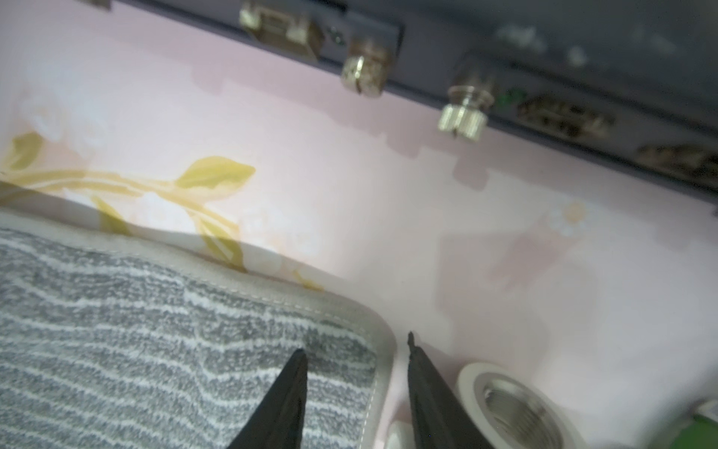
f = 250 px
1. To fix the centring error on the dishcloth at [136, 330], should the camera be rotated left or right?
Left
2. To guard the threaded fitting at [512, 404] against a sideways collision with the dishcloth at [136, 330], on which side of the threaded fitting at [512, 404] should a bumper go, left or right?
Left
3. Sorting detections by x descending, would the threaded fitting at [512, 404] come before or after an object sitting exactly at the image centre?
Before
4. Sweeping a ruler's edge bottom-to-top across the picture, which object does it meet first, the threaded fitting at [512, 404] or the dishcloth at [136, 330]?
The threaded fitting
